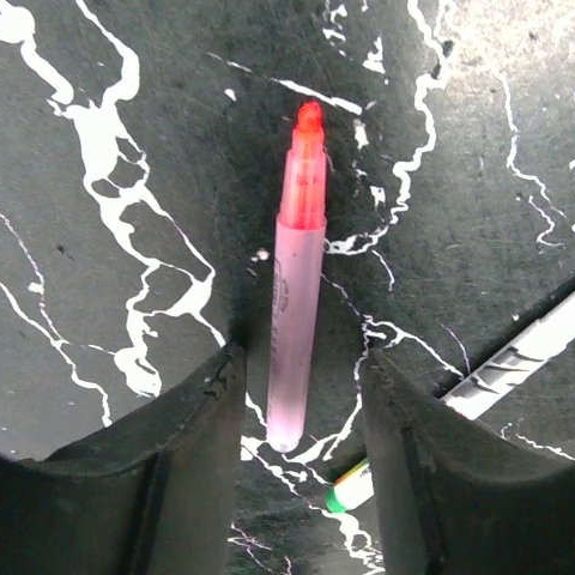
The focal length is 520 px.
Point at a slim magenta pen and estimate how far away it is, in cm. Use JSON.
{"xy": [302, 203], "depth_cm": 10.9}
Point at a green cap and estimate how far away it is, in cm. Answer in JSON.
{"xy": [334, 506], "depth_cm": 18.2}
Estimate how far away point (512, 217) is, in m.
0.121
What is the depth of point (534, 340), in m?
0.136
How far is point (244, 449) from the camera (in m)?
0.178
